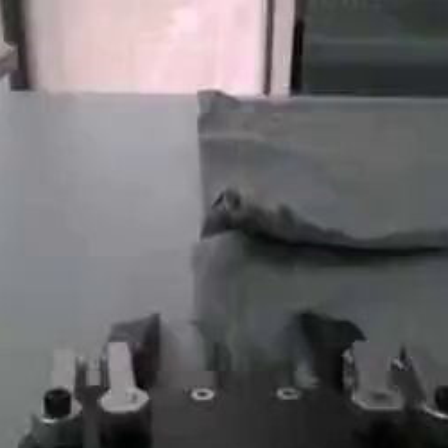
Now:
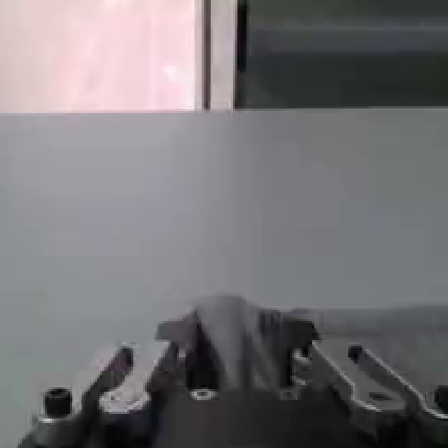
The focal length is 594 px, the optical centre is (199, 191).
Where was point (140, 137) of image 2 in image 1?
[197, 110]
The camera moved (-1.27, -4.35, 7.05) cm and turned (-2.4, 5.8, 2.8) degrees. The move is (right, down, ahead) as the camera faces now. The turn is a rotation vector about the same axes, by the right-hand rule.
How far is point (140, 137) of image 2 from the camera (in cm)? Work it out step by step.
Same point in image 1: (197, 110)
Lens distortion: small
Without the rotation = (197, 110) rotated by (2.4, -5.8, -2.8) degrees = (132, 86)
Shift in y = 86 - 137 = -51 px
Pixels from centre = 86 - 191 = -105 px
Depth = (focal length * move down - pixels from centre * move ahead) / shift = (594 * (-4.35) - (-105) * 7.05) / (-51) = (-2583.9 - (-740.25)) / (-51) = -1843.65 / (-51) = 36.1 cm
